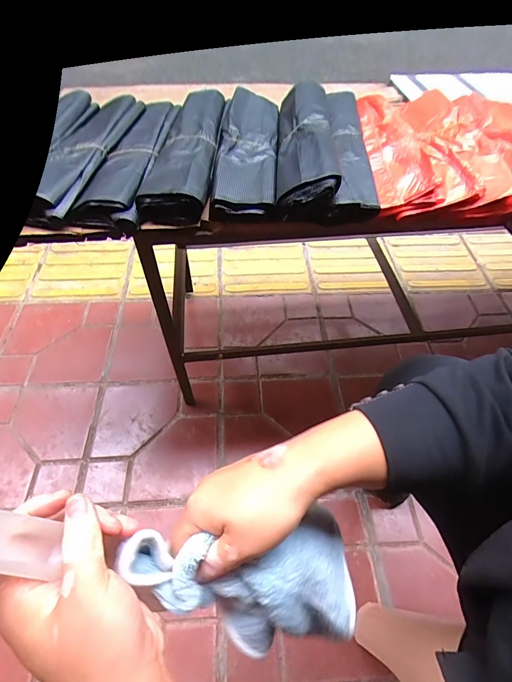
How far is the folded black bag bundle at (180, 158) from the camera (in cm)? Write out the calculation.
Opposite edges: (194, 92), (165, 225)
Actual size ≈ 20.9 cm
Size in pixels = √((194 − 165)² + (225 − 92)²) = 136 px
Focal length ≈ 350 px
Depth = focal length × actual size / size in pixels = 350 × 20.9 / 136 = 53.8 cm
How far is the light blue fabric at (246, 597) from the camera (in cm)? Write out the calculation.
Opposite edges: (115, 571), (342, 538)
Actual size ≈ 18.7 cm
Size in pixels = √((342 − 115)² + (571 − 538)²) = 229 px
Depth = focal length × actual size / size in pixels = 350 × 18.7 / 229 = 28.6 cm
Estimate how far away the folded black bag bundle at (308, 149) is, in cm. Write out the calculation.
Opposite edges: (307, 81), (307, 217)
Actual size ≈ 20.3 cm
Size in pixels = 217 − 81 = 136 px
Depth = focal length × actual size / size in pixels = 350 × 20.3 / 136 = 52.2 cm
